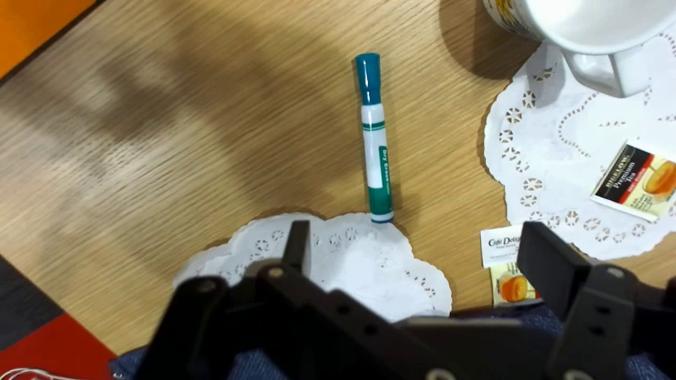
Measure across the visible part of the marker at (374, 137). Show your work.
Physical size ≈ 13.3 cm
Opposite edges: (366, 53), (382, 222)
Size in pixels = √((382 − 366)² + (222 − 53)²) = 170 px
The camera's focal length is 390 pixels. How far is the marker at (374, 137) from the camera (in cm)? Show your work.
Depth = focal length × physical size / size in pixels = 390 × 13.3 / 170 = 30.5 cm
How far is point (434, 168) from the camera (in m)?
0.313
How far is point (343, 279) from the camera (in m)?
0.349
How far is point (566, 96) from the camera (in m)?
0.294
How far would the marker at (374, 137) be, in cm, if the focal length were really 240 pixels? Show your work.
Depth = focal length × physical size / size in pixels = 240 × 13.3 / 170 = 18.8 cm
